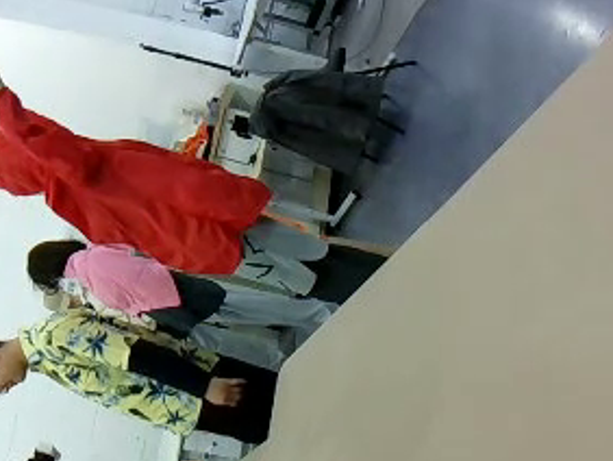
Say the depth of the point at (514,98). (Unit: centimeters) It's about 259.6 centimeters away.
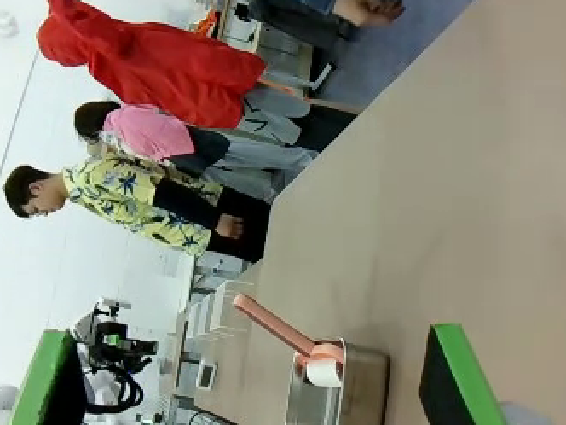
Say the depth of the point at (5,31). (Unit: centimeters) It's about 438.6 centimeters away.
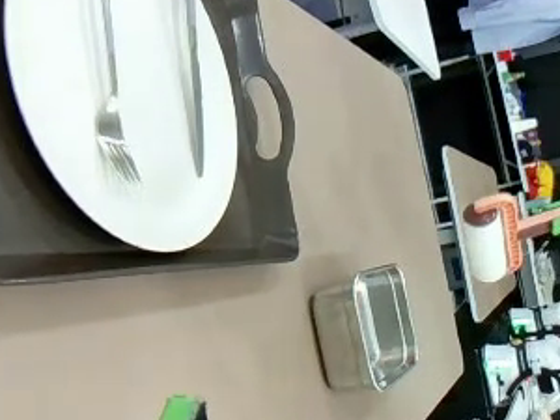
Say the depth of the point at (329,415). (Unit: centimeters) It's about 67.3 centimeters away.
